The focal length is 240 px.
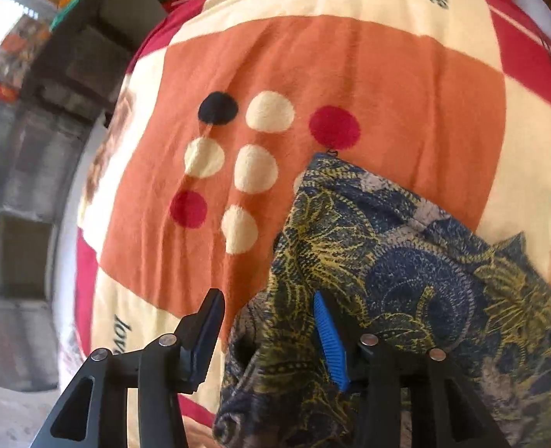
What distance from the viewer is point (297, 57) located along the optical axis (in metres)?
0.13

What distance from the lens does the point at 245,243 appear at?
0.15m

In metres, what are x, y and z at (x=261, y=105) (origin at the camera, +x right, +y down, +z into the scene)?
(-0.009, -0.078, 0.143)

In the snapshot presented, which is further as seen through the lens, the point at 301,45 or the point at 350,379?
the point at 301,45

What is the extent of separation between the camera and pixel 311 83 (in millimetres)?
131

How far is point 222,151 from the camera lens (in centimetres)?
15.6

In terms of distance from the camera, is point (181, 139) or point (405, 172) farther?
point (181, 139)

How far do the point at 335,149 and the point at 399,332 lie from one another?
110mm

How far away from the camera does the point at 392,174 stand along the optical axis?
12.1cm

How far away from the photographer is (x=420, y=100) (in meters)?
0.10

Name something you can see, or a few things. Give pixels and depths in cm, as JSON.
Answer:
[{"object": "garment", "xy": [405, 303], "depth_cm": 10.8}]

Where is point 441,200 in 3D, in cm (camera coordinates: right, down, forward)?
(9.2, -1.4, 10.8)

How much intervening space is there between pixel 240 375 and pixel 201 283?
2.88 inches

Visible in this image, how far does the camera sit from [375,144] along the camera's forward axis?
12.3 centimetres

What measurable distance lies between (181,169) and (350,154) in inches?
4.65

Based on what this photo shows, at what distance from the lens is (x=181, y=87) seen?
176 mm

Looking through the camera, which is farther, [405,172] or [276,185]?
[276,185]

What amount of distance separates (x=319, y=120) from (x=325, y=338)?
119 millimetres
